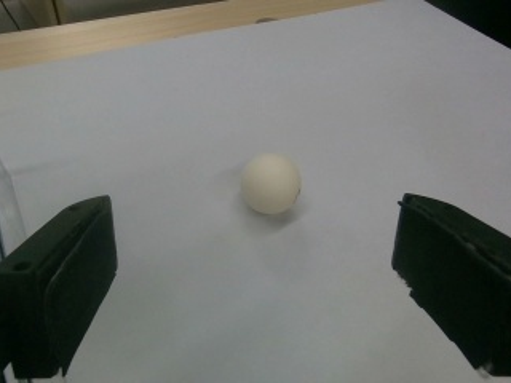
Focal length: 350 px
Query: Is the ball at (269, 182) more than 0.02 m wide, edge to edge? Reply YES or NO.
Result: YES
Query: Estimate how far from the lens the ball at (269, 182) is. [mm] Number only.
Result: 214
